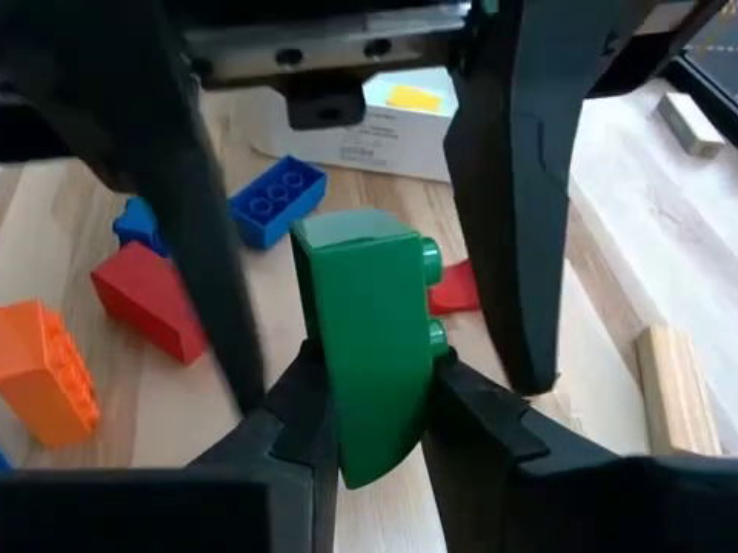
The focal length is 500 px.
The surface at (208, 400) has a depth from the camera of 233mm.
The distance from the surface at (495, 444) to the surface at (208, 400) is 194mm.
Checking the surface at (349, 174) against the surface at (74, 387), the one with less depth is the surface at (74, 387).
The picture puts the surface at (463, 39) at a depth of 113mm.
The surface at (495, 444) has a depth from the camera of 68mm.
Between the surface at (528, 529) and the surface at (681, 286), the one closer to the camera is the surface at (528, 529).
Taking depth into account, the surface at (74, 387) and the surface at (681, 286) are 359mm apart.
